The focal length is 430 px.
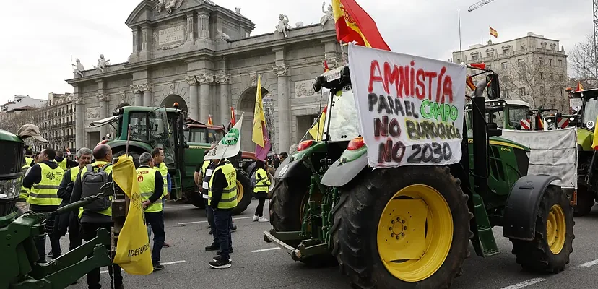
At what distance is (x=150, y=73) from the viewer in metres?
32.4

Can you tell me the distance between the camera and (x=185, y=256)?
719 cm

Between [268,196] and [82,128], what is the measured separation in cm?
3152

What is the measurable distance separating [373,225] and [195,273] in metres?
3.13

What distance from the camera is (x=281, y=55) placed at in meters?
27.2

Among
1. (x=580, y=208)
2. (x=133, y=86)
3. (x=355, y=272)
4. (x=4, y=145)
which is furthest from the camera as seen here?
(x=133, y=86)

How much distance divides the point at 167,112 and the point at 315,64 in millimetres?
15807

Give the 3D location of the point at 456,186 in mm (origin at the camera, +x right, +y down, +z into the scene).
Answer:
(1643, 434, 4539)

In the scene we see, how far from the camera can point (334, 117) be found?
5.55 m

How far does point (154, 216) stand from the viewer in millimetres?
6602

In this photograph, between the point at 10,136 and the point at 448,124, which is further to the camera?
the point at 448,124

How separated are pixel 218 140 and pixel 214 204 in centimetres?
989

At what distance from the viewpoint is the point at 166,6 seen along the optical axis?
31344 mm

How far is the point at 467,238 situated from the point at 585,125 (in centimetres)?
862

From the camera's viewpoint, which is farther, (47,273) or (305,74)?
(305,74)

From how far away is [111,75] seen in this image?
34.8m

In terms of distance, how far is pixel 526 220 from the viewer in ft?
16.8

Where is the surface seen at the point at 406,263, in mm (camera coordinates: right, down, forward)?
(1125, 1246, 4551)

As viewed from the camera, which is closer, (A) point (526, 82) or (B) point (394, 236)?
(B) point (394, 236)

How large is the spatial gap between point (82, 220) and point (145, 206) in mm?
1428

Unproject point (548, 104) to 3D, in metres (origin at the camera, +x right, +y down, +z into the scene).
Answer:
(25.58, -4.11, 44.47)

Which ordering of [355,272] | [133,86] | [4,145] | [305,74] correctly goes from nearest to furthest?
[4,145] < [355,272] < [305,74] < [133,86]

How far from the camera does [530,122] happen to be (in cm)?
1503
